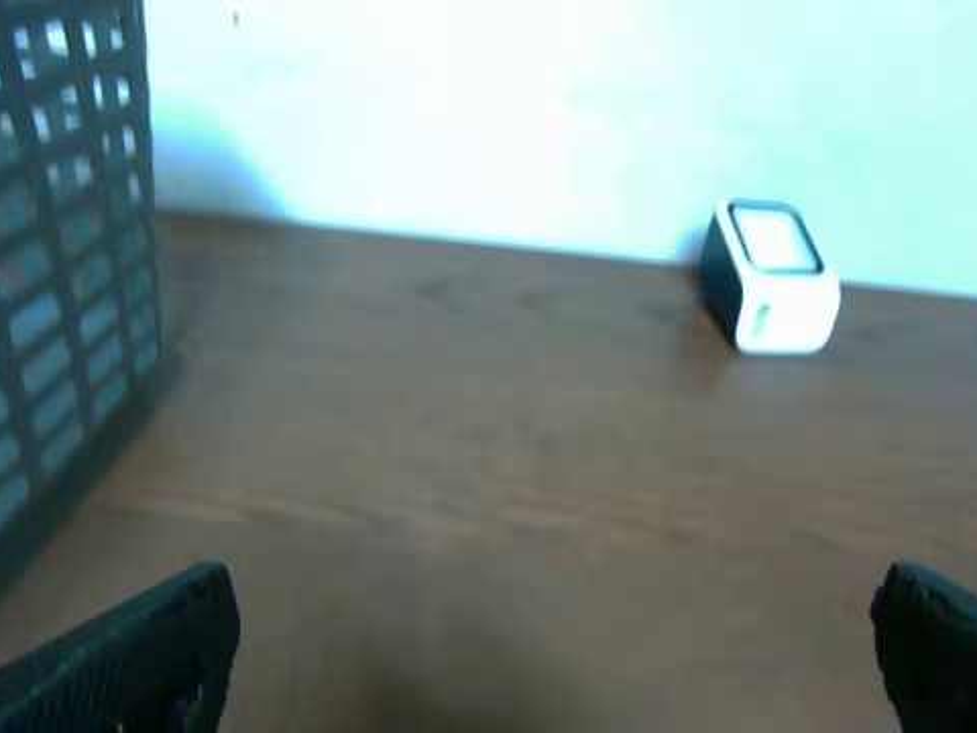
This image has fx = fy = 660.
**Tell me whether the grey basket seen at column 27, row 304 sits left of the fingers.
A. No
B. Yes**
B

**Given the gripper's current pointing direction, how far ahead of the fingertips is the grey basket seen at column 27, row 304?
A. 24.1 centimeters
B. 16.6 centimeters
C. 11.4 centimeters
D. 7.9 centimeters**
B

